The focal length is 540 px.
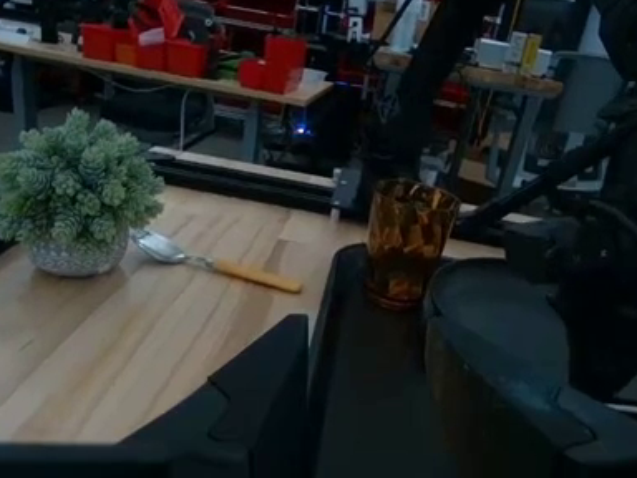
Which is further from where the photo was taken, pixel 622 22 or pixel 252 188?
pixel 252 188

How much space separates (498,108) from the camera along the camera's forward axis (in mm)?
2725

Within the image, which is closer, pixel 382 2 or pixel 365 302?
pixel 365 302

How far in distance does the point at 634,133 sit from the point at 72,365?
41.6 centimetres

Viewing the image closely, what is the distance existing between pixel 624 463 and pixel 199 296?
0.488 meters

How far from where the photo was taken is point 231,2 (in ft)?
12.137

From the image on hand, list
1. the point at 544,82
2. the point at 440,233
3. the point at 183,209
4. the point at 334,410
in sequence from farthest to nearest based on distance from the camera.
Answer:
the point at 544,82 → the point at 183,209 → the point at 440,233 → the point at 334,410

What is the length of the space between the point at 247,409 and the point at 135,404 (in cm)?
33.9

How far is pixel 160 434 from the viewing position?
0.061 m

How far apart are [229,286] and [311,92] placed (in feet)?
6.440

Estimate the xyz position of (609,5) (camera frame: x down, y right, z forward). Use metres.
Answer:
(-0.151, 0.189, 0.346)

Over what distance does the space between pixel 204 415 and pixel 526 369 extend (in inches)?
1.87

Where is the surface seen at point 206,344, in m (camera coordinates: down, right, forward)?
(0.088, -0.093, 0.447)

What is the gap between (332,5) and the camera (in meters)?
3.563

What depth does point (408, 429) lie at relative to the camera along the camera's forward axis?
386mm

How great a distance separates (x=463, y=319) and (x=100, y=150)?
0.369 m

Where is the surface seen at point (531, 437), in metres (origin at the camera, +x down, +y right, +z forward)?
(0.024, 0.026, 0.064)

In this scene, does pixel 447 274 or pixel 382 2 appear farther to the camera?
pixel 382 2

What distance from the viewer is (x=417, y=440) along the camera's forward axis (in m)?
0.376

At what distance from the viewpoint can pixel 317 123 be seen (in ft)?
9.859

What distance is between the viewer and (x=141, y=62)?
2.339m

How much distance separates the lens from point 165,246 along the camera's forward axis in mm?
576

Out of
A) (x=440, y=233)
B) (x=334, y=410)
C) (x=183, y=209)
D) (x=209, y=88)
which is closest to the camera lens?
(x=334, y=410)
